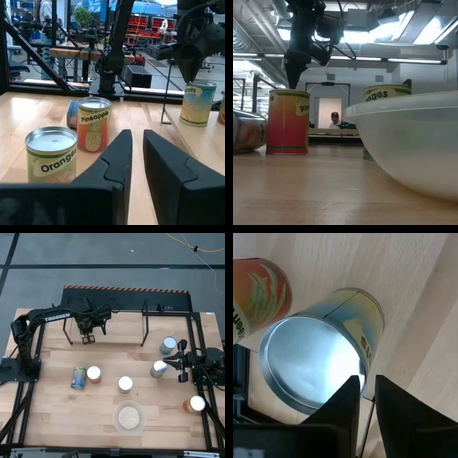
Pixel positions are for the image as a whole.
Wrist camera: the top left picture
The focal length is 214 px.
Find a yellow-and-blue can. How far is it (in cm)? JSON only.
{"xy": [197, 105], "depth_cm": 47.8}
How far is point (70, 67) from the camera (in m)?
2.283
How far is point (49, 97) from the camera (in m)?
0.720
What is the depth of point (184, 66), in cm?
44.9
